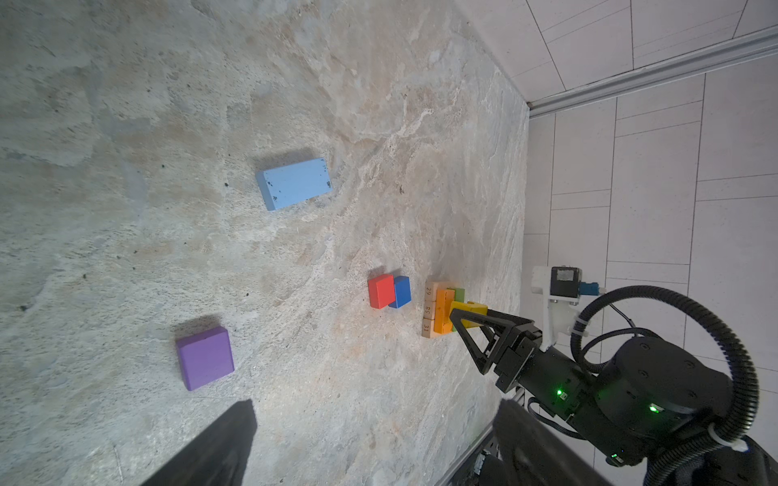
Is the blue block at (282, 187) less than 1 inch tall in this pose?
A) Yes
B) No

A) Yes

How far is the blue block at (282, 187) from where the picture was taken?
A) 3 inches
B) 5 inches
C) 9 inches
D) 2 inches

C) 9 inches

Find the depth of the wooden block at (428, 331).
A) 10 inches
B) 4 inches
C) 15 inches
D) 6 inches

C) 15 inches

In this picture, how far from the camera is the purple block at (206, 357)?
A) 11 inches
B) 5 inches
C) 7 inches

C) 7 inches

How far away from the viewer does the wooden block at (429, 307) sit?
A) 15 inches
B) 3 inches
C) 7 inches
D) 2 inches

A) 15 inches

